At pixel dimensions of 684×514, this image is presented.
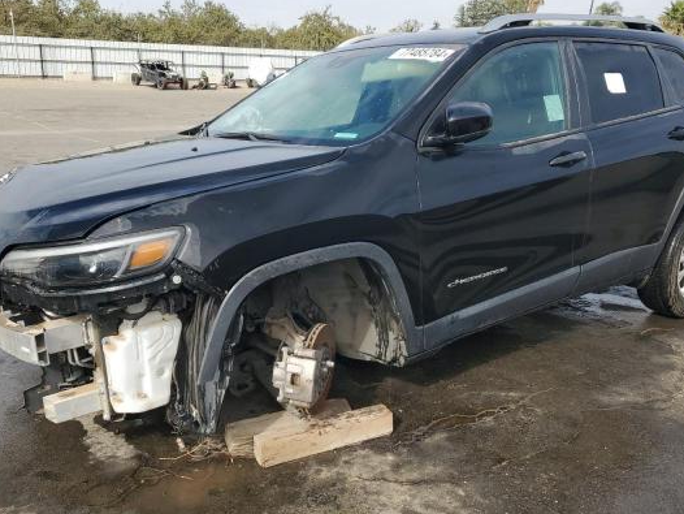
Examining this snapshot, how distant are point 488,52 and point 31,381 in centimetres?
302

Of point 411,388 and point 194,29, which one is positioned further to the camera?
point 194,29

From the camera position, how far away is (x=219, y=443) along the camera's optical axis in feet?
10.7

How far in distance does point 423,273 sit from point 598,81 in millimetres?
1779

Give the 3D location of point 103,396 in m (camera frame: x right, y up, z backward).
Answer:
(-0.92, -0.54, -2.76)

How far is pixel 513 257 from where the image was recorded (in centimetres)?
357

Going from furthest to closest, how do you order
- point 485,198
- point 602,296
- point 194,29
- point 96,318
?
point 194,29
point 602,296
point 485,198
point 96,318

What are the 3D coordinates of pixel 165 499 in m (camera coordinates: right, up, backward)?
(-0.70, -0.96, -2.84)

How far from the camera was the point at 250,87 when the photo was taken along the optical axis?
147ft

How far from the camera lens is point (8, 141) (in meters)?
15.2

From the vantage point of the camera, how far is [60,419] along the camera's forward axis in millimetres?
2737

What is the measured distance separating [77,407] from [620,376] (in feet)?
9.63

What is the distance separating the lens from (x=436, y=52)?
3582mm

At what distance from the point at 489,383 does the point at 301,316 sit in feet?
4.50

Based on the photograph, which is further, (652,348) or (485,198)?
(652,348)

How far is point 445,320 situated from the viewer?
11.0 ft

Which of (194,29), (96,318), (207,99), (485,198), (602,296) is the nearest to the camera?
(96,318)

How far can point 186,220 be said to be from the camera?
2.56 m

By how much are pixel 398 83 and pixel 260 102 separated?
1.05 m

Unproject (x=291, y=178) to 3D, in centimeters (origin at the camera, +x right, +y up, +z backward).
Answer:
(-20, 31, -281)

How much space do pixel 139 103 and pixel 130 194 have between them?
27.6 meters

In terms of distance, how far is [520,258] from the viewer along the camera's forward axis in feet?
11.9
